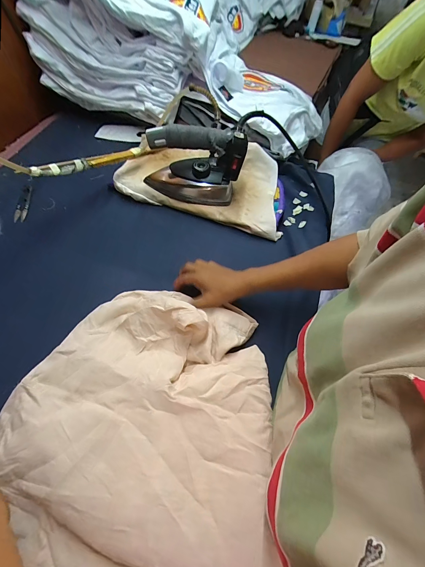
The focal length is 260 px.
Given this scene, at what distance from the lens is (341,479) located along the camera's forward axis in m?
0.194

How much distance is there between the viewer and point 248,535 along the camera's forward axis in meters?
0.308

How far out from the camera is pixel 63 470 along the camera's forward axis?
313 mm

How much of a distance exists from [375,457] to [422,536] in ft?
0.136

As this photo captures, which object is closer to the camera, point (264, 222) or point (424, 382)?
point (424, 382)

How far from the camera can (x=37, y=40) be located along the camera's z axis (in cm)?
62.9

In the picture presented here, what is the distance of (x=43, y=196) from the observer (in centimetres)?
59.3

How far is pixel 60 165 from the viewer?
0.478 m

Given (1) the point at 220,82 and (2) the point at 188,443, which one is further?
(1) the point at 220,82

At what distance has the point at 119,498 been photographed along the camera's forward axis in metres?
0.306

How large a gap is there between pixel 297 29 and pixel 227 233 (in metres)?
1.273

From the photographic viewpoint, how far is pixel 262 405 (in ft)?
1.267

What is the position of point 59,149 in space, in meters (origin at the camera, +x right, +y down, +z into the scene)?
(-0.381, -0.334, 0.658)

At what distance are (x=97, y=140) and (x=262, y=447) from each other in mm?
792

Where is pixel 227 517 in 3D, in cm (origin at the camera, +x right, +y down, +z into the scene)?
(1.8, 27.5, 31.1)

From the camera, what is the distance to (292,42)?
50.74 inches

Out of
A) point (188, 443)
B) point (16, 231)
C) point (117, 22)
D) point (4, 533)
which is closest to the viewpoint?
point (4, 533)

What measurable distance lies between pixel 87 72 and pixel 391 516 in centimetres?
93.1

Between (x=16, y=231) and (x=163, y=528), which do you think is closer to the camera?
(x=163, y=528)

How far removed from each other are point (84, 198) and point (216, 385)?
51.5 cm

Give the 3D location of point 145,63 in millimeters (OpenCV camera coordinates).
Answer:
(-161, -530, 638)

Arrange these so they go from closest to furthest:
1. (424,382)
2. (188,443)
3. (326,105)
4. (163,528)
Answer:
(424,382) < (163,528) < (188,443) < (326,105)
